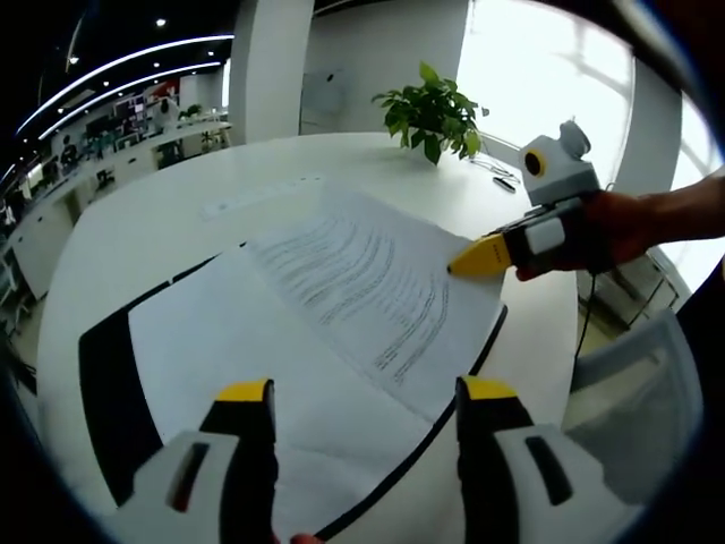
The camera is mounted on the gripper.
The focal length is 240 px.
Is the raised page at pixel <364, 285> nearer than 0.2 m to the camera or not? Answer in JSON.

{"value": false}

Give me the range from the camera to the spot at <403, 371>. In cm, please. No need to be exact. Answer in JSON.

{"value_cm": 19}

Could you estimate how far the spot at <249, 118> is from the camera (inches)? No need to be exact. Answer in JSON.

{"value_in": 78}

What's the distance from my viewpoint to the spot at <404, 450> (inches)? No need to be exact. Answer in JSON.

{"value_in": 5}

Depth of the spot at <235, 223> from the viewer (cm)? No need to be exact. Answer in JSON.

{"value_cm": 34}

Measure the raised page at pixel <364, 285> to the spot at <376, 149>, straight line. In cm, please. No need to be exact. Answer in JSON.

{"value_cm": 79}

